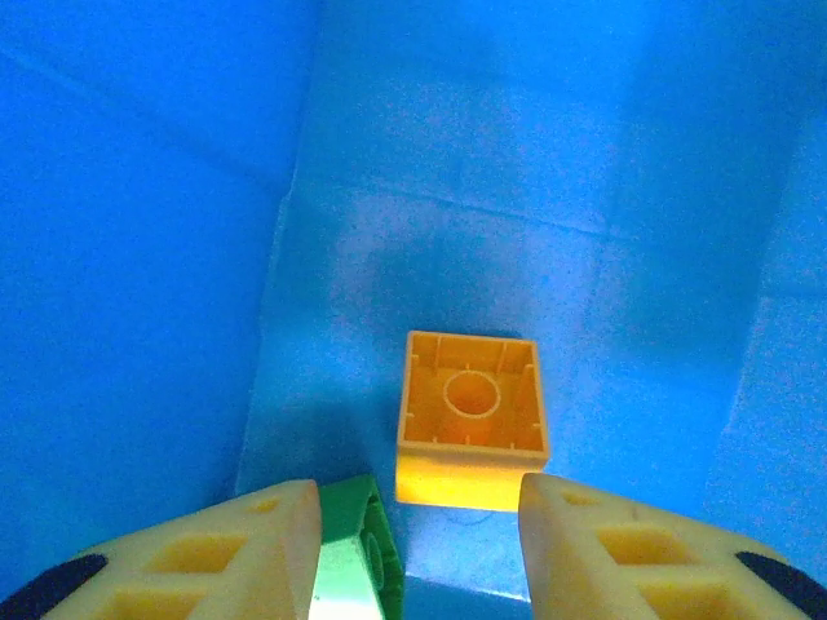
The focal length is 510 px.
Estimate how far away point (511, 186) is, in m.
0.13
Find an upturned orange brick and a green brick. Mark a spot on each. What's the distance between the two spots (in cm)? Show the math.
Upturned orange brick: at (469, 420), depth ≈ 11.5 cm
Green brick: at (359, 549), depth ≈ 10.5 cm
Gap in the image plane ≈ 3.5 cm
Depth gap = 11.5 - 10.5 = 1.0 cm
Distance = √(gap in the image plane² + depth gap²) = √(3.5² + 1.0²) = 3.6 cm
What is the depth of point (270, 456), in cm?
13.7
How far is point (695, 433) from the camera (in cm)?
13.4
